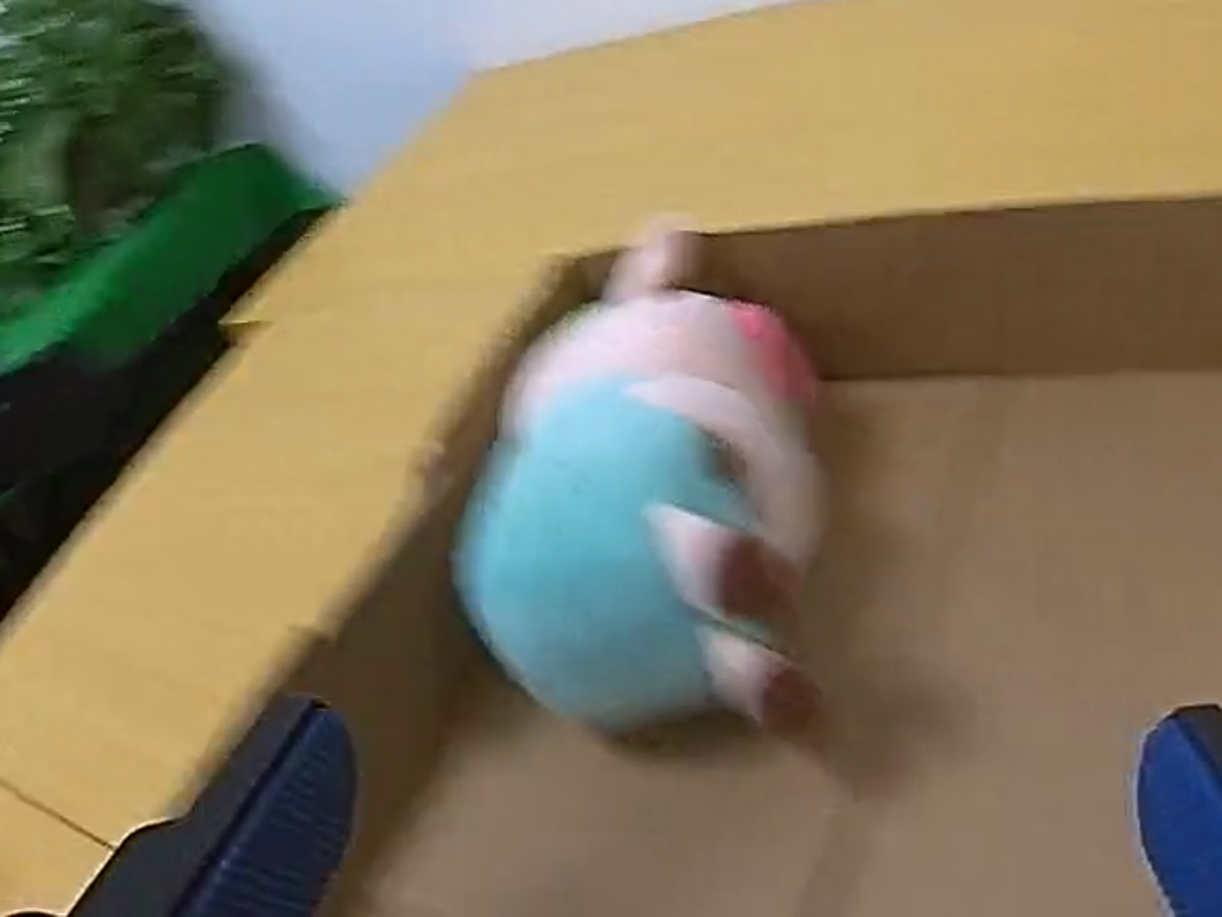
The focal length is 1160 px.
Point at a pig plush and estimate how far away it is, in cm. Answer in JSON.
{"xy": [615, 574], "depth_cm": 31.7}
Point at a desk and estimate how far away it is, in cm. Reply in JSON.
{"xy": [1112, 49], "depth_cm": 65.3}
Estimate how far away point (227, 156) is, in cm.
122.7
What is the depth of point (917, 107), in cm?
67.4
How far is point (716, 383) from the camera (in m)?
0.379
